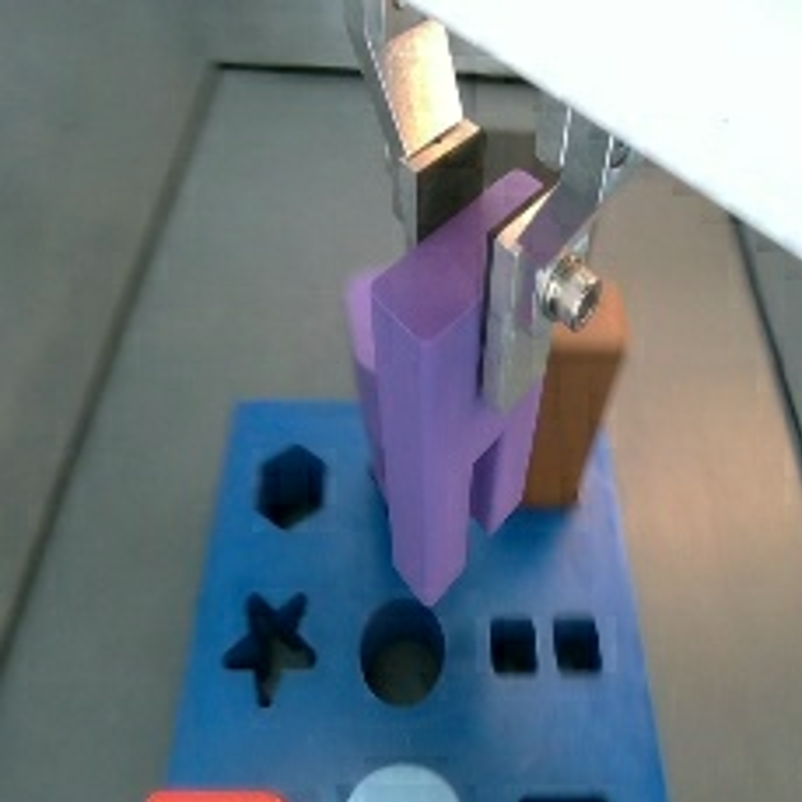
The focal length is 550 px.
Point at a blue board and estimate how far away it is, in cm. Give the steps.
Position in the image: (541, 716)
Edges: (194, 649), (639, 649)
Size in pixels = 639 - 194 = 445 px
Actual size: about 22.4 cm
Distance = focal length * actual size / size in pixels = 550 * 22.4 / 445 = 27.7 cm
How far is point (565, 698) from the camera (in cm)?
26.6
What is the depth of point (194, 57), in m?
0.56
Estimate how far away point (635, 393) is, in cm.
41.3
